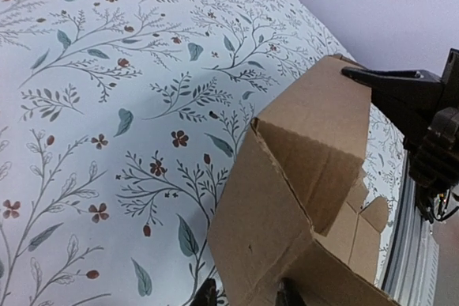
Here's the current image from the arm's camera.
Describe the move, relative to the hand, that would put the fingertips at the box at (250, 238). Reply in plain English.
0.1 cm to the right, 0.5 cm up and 2.5 cm forward to reach the box at (250, 238).
